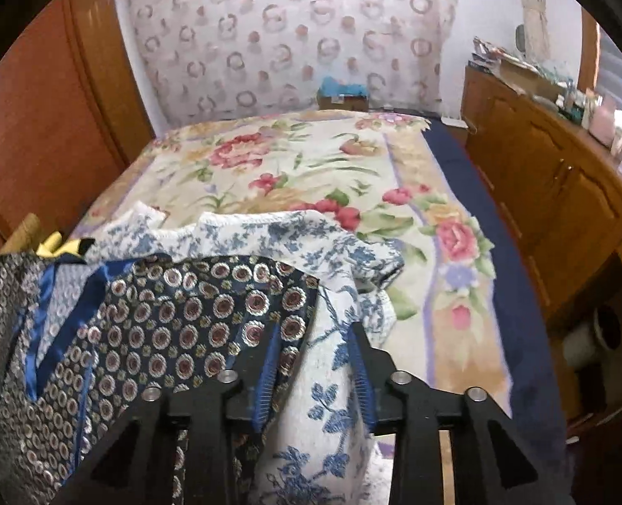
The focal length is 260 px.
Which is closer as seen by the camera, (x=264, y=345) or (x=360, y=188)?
(x=264, y=345)

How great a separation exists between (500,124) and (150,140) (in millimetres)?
2533

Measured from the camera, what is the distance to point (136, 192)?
0.801 meters

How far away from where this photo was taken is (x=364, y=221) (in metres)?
0.579

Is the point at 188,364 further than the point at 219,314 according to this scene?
No

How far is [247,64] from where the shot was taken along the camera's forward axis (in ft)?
4.596

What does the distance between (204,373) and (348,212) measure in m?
0.520

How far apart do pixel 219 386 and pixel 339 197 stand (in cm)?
61.4

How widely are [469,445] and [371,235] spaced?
0.516 metres

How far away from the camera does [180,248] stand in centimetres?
57.5

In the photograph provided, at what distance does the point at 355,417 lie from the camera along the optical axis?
0.119 m

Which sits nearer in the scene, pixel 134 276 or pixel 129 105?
pixel 134 276

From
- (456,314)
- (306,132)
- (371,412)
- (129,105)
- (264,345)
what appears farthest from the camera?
(129,105)

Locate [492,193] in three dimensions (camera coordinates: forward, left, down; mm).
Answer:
(1240, -1092, -365)

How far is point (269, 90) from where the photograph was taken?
1.560m

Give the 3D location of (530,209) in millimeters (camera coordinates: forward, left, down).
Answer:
(865, -1024, -215)

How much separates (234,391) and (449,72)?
2038mm

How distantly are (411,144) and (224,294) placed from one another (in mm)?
896

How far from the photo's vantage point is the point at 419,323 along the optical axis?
408 millimetres

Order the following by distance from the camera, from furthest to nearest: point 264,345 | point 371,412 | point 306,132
point 306,132
point 264,345
point 371,412

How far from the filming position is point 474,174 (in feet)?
2.301

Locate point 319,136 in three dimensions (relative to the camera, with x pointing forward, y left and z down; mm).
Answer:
(926, -31, -451)

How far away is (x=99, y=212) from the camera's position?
2.297ft
